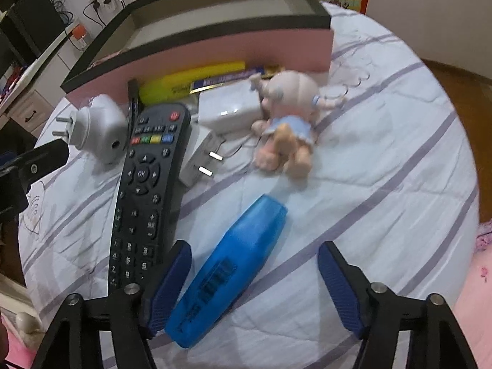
Prompt: Any idea how wide the blue case is? Reply in plain English.
Response: The blue case: about 2.7 cm.

Prompt: How far are the blue case at [232, 272] and the white charger at [229, 104] from each other? Reply in plain English.
Response: Looks like 11.3 cm.

